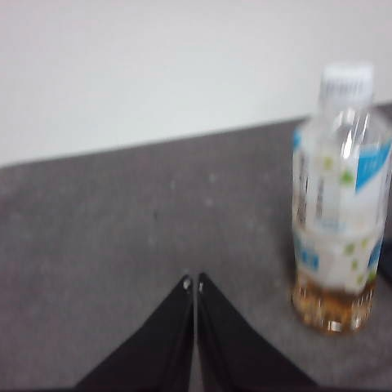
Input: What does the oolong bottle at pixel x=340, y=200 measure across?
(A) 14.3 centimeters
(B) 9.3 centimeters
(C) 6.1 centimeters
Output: C
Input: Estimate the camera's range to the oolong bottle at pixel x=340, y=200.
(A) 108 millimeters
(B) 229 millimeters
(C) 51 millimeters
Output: B
